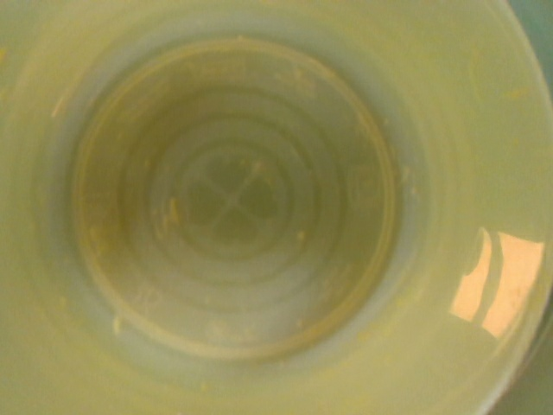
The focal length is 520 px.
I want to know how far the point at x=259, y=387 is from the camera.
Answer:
The depth is 13.5 cm.
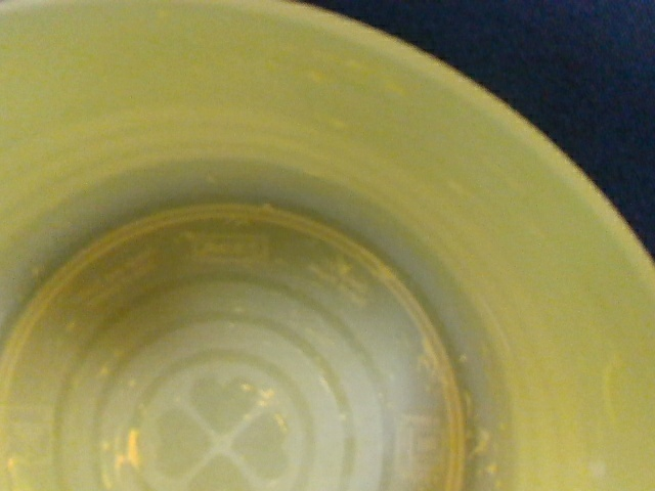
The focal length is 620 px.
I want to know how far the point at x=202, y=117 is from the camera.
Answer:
The depth is 8.7 cm.
